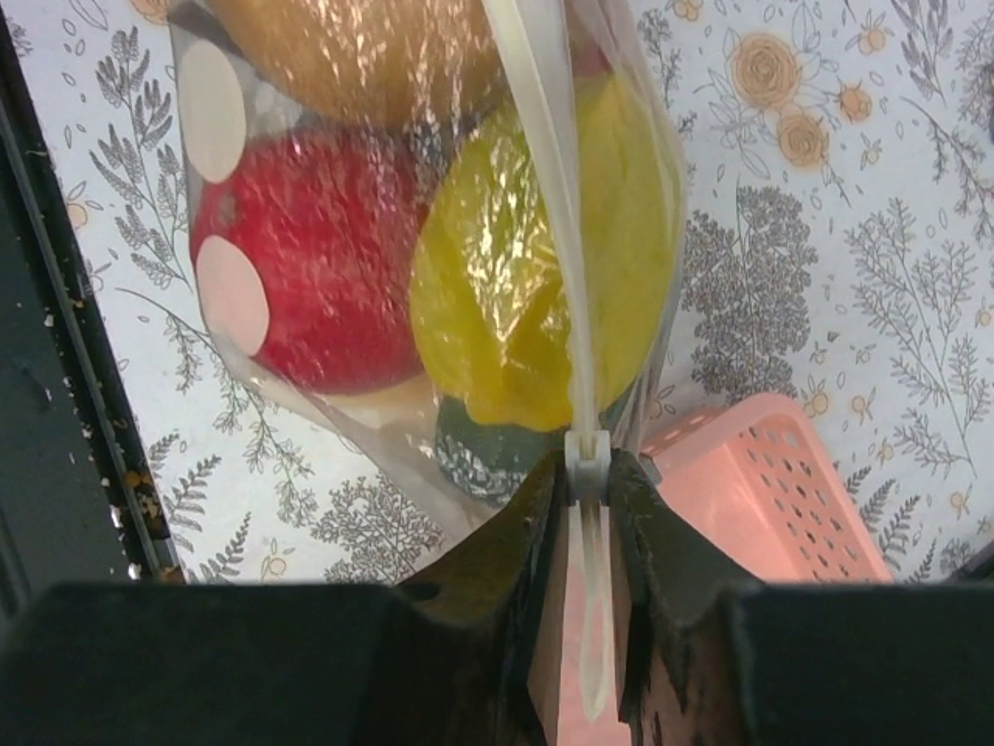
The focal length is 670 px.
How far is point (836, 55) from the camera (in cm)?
36.2
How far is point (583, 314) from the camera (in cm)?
13.5
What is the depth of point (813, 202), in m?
0.36
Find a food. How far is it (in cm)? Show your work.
Location: (308, 221)
Opposite edges: (300, 384), (317, 130)
Apparent size = √((317 − 300)² + (384 − 130)²) = 255 px
True size ≈ 6.0 cm
Depth = focal length × true size ÷ apparent size = 670 × 6.0 ÷ 255 = 15.8 cm
